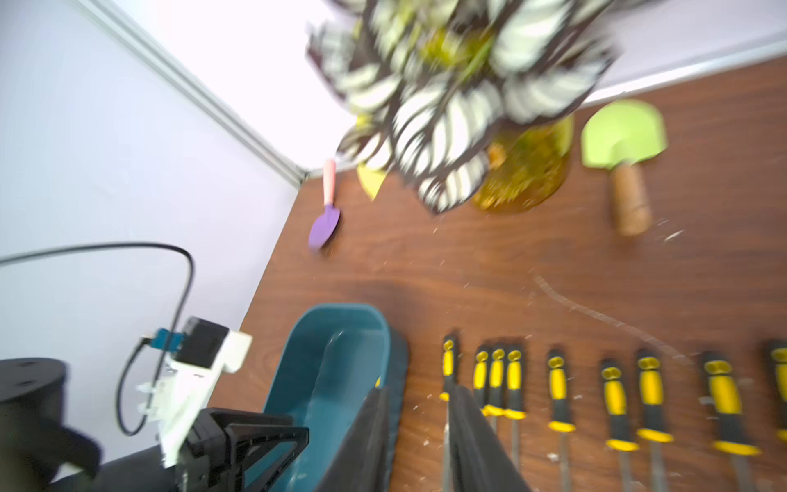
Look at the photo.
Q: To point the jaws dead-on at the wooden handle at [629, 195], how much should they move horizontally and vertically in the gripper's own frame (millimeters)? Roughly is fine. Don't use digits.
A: Two hundred twenty-seven millimetres right, then six millimetres up
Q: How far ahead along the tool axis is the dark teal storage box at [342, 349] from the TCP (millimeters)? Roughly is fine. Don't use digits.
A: Two hundred thirty-six millimetres
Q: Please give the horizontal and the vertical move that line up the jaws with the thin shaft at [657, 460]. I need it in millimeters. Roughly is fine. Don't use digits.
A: One hundred eighty-nine millimetres right, then one hundred forty-two millimetres down
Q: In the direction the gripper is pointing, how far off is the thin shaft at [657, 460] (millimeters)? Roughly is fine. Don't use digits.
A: Sixty millimetres
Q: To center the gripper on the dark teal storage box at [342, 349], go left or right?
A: Left
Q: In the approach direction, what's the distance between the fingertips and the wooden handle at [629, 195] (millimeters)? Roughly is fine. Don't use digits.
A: Two hundred seventeen millimetres
